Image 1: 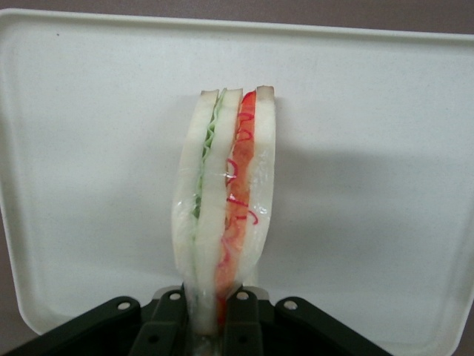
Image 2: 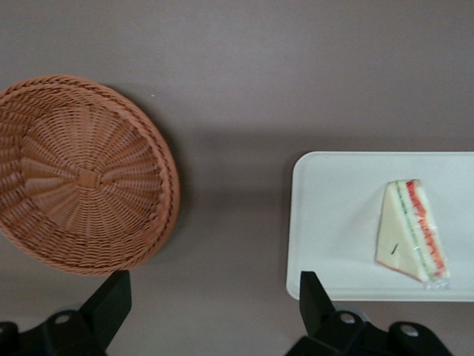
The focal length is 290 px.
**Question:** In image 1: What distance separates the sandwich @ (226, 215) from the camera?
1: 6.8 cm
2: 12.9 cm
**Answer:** 2

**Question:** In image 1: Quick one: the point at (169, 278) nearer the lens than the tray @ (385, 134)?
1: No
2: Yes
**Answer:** 1

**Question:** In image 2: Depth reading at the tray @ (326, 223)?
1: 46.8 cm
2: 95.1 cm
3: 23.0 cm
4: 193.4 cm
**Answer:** 1

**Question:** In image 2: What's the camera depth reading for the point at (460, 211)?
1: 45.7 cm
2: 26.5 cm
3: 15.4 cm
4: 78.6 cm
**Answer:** 1

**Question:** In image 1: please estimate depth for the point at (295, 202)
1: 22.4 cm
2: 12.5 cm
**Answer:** 1

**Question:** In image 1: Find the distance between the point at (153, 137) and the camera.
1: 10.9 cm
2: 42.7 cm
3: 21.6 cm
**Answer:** 3

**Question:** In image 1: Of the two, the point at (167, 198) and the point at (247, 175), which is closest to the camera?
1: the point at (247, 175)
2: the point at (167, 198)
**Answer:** 1

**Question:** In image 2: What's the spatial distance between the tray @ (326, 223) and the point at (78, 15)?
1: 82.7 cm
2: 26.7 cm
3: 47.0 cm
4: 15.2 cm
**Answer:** 3

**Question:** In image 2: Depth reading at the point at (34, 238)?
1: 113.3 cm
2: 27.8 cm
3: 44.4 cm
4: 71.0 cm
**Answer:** 3

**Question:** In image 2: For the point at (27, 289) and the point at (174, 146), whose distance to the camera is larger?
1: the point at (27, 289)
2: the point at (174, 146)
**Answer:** 1

